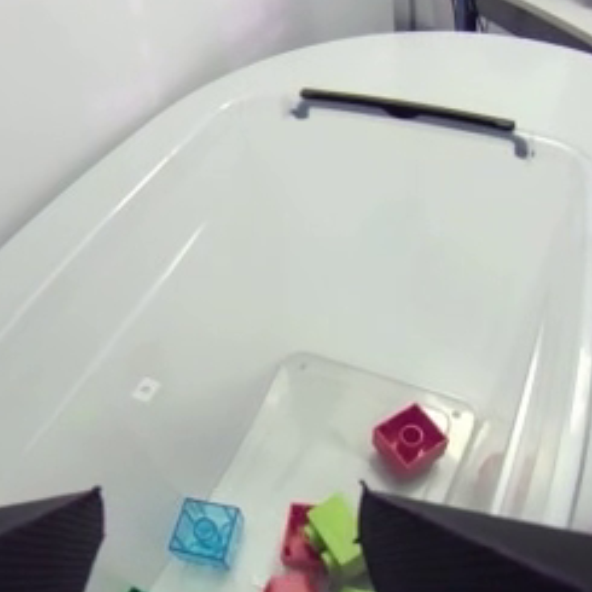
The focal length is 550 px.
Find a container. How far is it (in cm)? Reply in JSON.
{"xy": [334, 276], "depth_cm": 31.7}
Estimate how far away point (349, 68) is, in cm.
66.2
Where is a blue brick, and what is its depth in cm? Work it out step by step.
Pixel: (206, 535)
Edge pixels: (176, 522), (236, 542)
Span in the image = √((236 - 176)² + (542 - 522)²) = 63 px
Actual span ≈ 3.4 cm
Depth = focal length × actual span / span in the image = 550 × 3.4 / 63 = 29.7 cm
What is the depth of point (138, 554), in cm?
28.9
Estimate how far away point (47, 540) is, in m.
0.077
